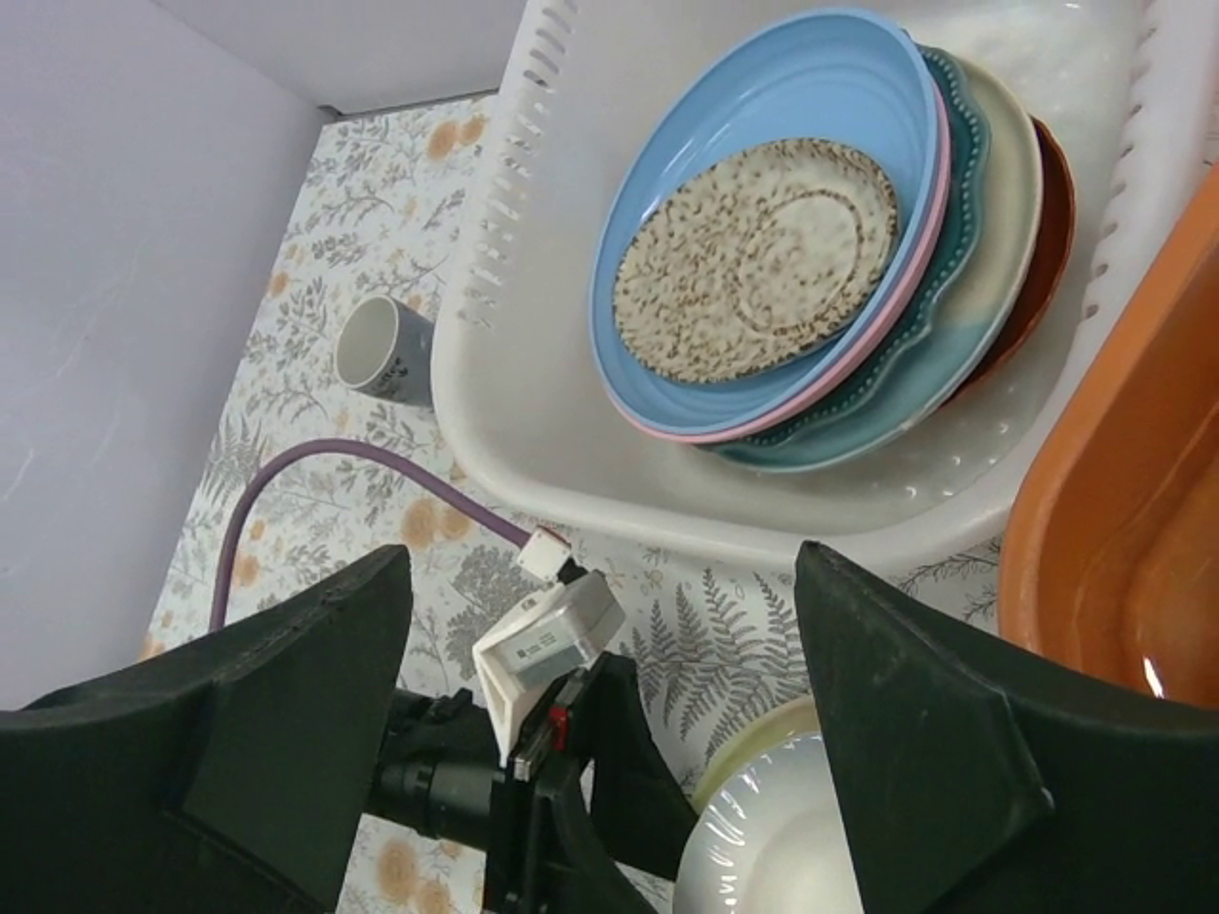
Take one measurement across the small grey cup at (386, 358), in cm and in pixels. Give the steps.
Real size ≈ 6.5 cm
Opposite edges: (378, 396), (399, 302)
Apparent size = sqrt((399 - 378)^2 + (396 - 302)^2) = 96 px
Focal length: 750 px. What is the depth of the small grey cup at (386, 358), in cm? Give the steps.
Depth = focal length * real size / apparent size = 750 * 6.5 / 96 = 50.8 cm
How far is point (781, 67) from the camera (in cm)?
35.4
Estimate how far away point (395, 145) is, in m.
0.724
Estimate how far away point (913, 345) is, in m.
0.295
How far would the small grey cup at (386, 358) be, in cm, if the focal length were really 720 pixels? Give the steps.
Depth = focal length * real size / apparent size = 720 * 6.5 / 96 = 48.8 cm
